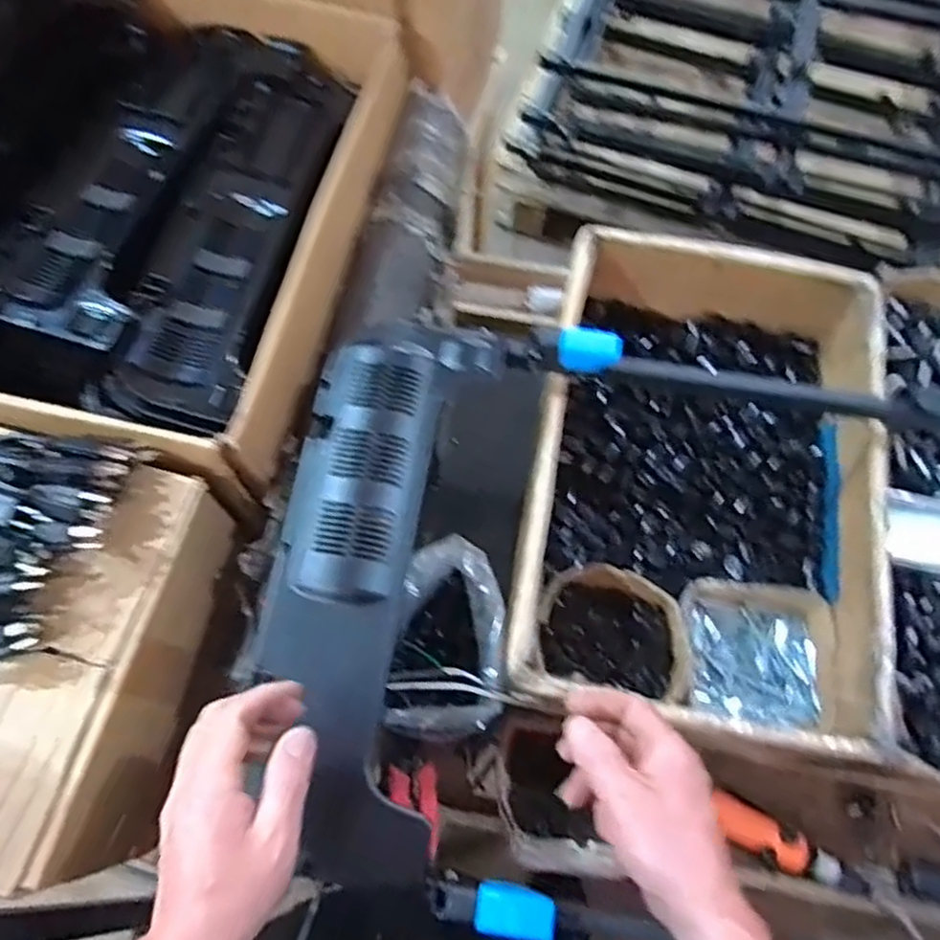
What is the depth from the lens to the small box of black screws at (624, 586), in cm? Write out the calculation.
Edge pixels: (536, 614), (690, 654)
Physical size parallel to the image plane ≈ 17.4 cm
Size in the image = √((690 - 536)² + (654 - 614)²) = 159 px
Focal length ≈ 700 px
Distance from the camera = focal length × physical size / size in the image = 700 × 17.4 / 159 = 76.6 cm
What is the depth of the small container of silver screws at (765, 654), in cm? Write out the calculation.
Edge pixels: (689, 648), (833, 648)
Physical size parallel to the image plane ≈ 15.7 cm
Size in the image = 833 - 689 = 144 px
Distance from the camera = focal length × physical size / size in the image = 700 × 15.7 / 144 = 76.3 cm
